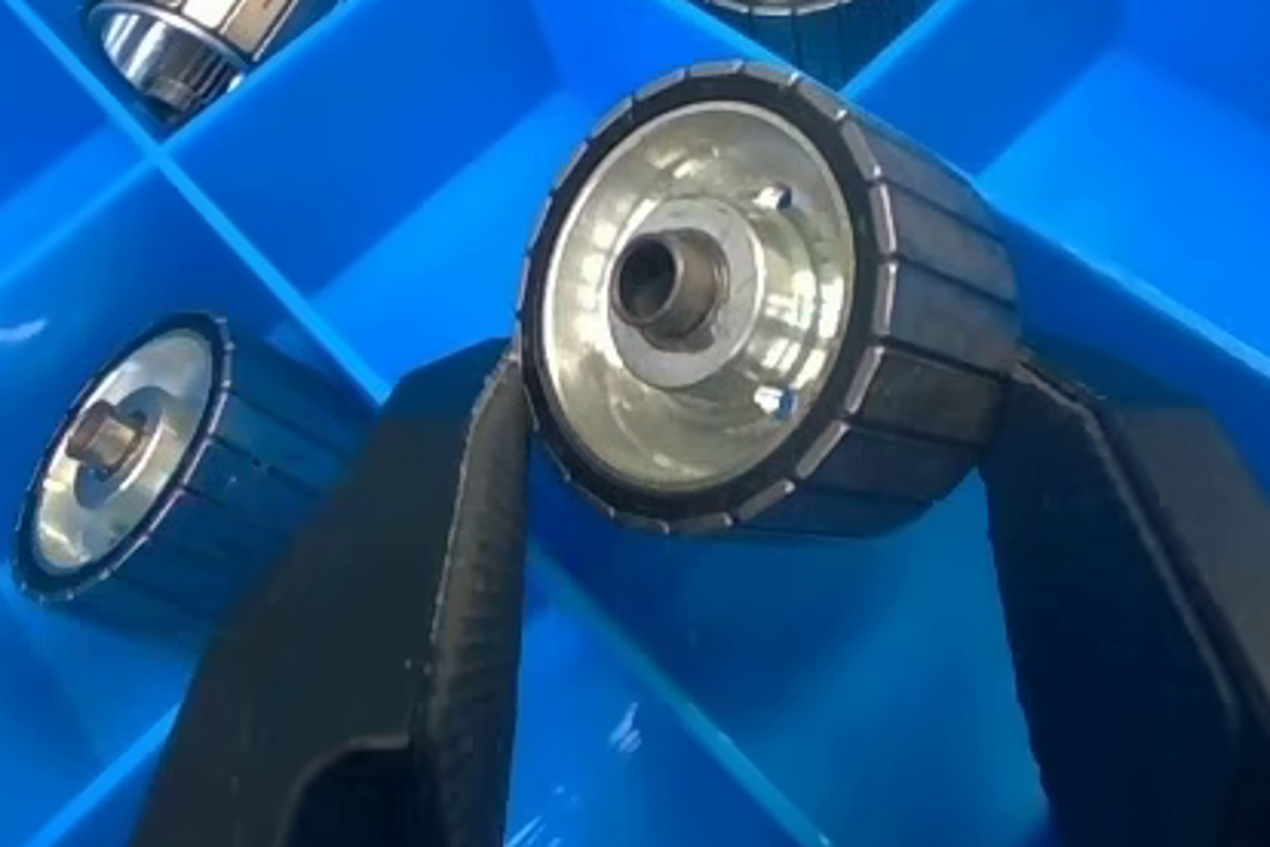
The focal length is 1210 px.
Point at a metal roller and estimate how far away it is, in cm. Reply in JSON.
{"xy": [765, 320], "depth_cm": 9.1}
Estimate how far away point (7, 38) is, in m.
0.170
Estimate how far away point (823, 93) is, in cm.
9.6
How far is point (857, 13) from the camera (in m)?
0.148
